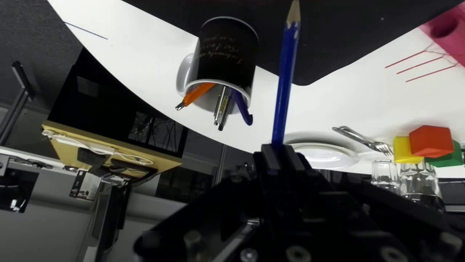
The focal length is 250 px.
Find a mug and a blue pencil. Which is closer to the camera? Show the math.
Mug: at (220, 64), depth ≈ 29.5 cm
Blue pencil: at (280, 116), depth ≈ 15.5 cm
Comparison: 15.5 < 29.5
Closer to the camera: blue pencil
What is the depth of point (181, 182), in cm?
421.0
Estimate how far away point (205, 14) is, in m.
0.326
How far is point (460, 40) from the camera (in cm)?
27.0
